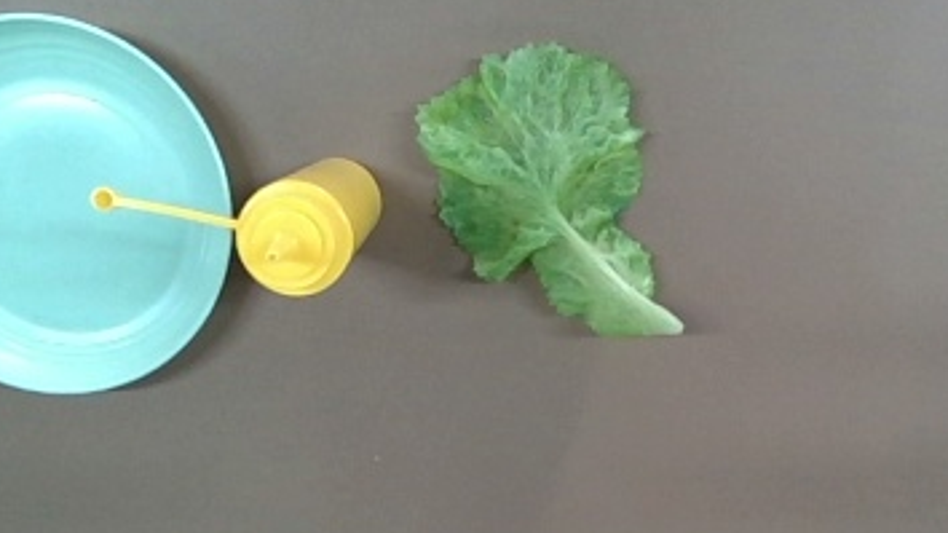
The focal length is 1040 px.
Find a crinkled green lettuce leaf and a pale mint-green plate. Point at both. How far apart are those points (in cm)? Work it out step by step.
Crinkled green lettuce leaf: pixel (542, 180), depth ≈ 53.6 cm
Pale mint-green plate: pixel (41, 202), depth ≈ 55.9 cm
Offset in the image plane ≈ 27.1 cm
Depth offset = 55.9 - 53.6 = 2.3 cm
Distance = √(offset in the image plane² + depth offset²) = √(27.1² + 2.3²) = 27.2 cm
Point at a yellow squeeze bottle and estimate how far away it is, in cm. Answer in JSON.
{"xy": [303, 223], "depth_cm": 41.4}
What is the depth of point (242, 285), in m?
0.575
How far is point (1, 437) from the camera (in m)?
0.598
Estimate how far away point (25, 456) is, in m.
0.600
